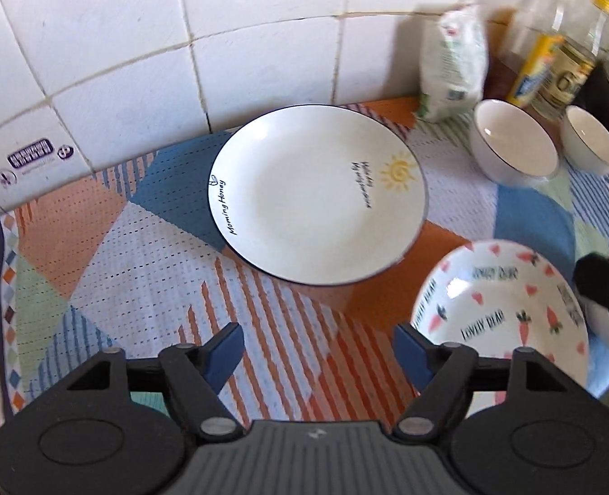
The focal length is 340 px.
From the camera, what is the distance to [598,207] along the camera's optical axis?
34.5 cm

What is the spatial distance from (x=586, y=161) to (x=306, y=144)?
38.7 centimetres

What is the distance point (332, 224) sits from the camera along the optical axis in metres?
0.31

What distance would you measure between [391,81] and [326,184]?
0.18 m

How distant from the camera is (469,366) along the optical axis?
0.271ft

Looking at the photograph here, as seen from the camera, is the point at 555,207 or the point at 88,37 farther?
the point at 555,207

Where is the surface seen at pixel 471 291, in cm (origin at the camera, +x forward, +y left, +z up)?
(27.8, -15.2, -4.1)

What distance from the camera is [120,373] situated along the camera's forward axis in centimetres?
7.5

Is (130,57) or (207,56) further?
(207,56)

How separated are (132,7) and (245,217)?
0.721 feet

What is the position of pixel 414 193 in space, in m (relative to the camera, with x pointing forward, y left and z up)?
(0.302, -0.103, 0.052)

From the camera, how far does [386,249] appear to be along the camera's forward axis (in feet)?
0.91

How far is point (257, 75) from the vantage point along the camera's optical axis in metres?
0.32

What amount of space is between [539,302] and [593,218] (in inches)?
7.94

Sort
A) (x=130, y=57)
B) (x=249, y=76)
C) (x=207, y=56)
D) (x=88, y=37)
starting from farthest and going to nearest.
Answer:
(x=249, y=76) → (x=207, y=56) → (x=130, y=57) → (x=88, y=37)

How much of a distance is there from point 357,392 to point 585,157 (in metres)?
0.43

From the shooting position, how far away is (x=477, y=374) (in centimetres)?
8.4

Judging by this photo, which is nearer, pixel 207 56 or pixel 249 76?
pixel 207 56

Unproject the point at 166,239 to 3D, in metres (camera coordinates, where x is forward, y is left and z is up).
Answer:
(0.303, 0.133, 0.008)

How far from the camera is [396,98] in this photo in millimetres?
396

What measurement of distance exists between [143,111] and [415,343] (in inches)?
12.92

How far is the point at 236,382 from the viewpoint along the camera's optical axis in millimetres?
252

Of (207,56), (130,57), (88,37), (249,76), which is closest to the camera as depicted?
(88,37)
